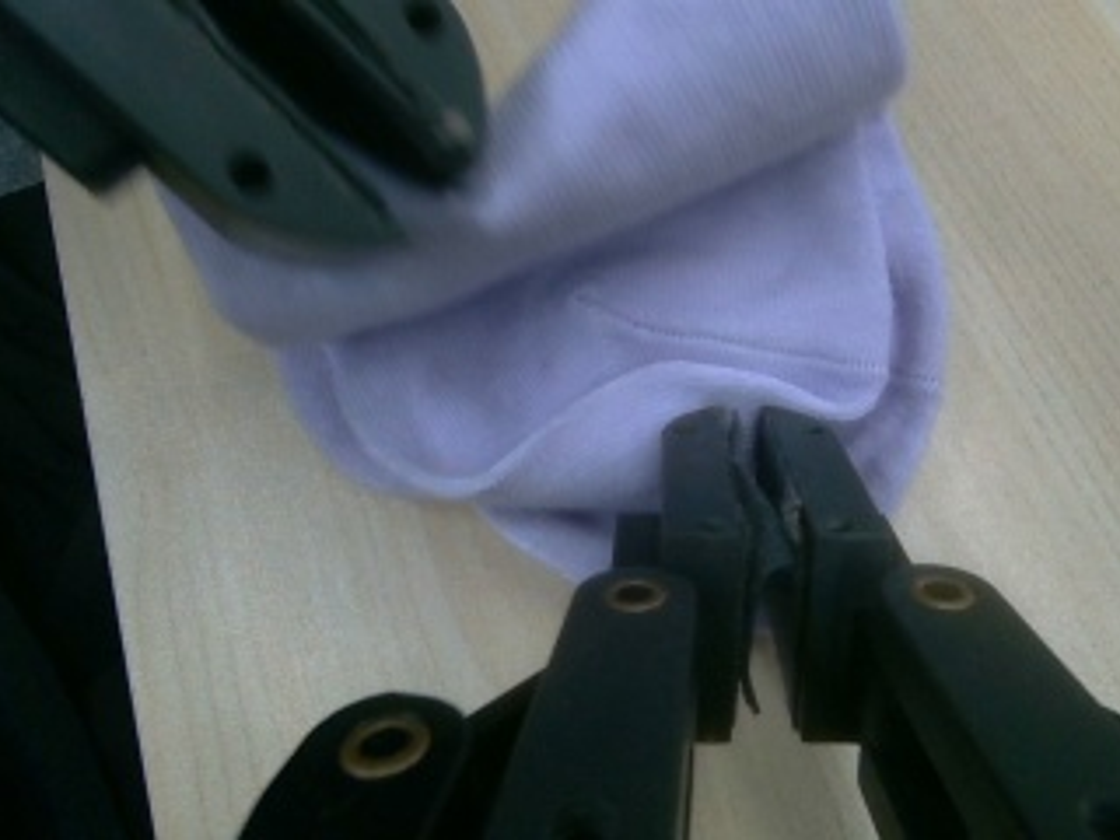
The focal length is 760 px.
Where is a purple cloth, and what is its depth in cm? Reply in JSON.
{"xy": [719, 299], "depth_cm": 10.0}
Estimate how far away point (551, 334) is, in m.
0.102
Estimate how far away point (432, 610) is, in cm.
11.3
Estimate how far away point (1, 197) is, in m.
0.304
